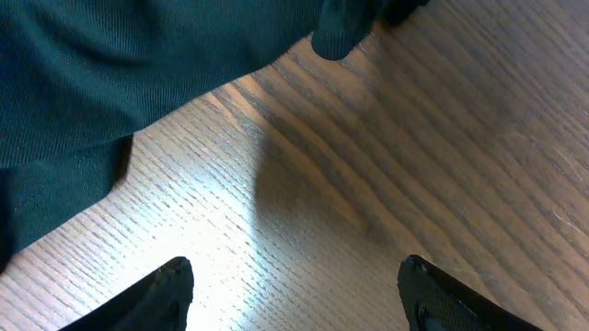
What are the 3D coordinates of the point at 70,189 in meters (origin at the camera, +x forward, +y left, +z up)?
(0.134, 0.103, -0.011)

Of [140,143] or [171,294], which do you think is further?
[140,143]

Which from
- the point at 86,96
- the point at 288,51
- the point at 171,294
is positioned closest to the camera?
the point at 171,294

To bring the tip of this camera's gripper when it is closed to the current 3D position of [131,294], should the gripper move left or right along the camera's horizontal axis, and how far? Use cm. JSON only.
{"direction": "left", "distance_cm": 3.7}

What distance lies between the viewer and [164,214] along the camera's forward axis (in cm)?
14.7

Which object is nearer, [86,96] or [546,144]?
[86,96]

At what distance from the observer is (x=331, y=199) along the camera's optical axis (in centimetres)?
14.7

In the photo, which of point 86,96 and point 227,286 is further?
point 227,286

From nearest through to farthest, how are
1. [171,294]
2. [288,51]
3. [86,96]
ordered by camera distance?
1. [171,294]
2. [86,96]
3. [288,51]

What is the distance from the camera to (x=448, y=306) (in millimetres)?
69

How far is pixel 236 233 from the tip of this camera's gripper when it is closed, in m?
0.06

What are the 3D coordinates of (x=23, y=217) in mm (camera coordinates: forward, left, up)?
(136, 126, -24)

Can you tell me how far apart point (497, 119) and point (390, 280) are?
0.10 meters

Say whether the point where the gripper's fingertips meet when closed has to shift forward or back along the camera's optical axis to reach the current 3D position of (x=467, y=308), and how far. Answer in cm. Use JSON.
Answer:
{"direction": "back", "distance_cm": 3.3}

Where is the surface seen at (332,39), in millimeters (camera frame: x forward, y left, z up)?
(110, -13, 47)

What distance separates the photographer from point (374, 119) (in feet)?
0.47

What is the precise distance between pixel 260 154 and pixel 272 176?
0.01 metres

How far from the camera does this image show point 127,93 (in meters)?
0.12

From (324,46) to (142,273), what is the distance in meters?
0.14

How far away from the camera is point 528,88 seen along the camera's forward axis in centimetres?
14.5

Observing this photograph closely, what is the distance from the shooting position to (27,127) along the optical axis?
11.1cm

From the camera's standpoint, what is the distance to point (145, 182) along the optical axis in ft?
0.48

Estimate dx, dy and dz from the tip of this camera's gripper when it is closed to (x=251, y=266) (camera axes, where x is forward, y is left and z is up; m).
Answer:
(0.054, 0.022, -0.016)

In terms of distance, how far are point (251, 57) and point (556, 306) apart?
19.7cm

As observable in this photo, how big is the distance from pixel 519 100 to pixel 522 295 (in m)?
0.10

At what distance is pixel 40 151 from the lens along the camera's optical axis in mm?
115

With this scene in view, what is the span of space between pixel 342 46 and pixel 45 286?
18.2 cm
